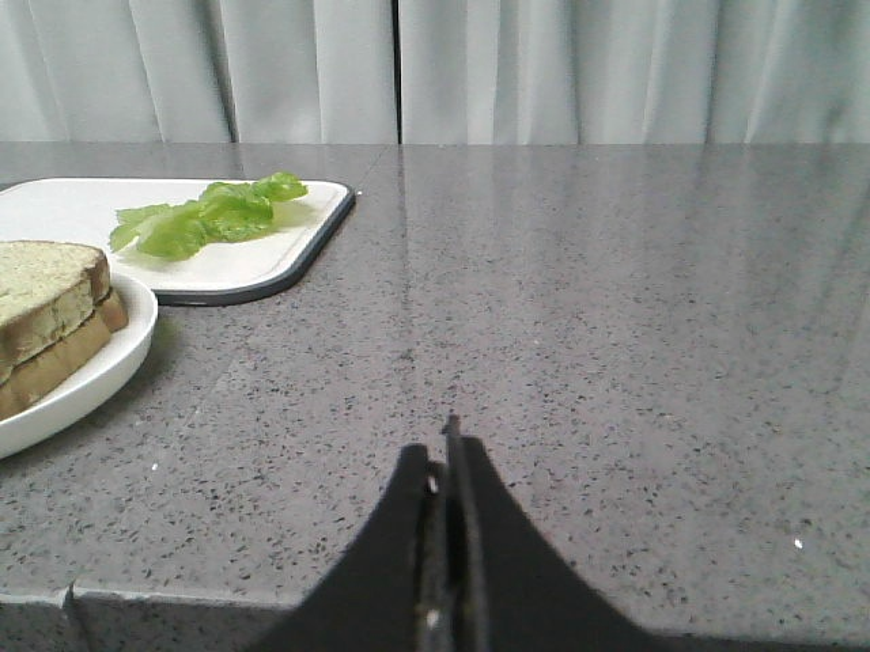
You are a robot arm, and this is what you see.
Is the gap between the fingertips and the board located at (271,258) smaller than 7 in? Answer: no
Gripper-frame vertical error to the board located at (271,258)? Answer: down 1.9 in
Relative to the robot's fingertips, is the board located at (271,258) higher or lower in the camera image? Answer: higher
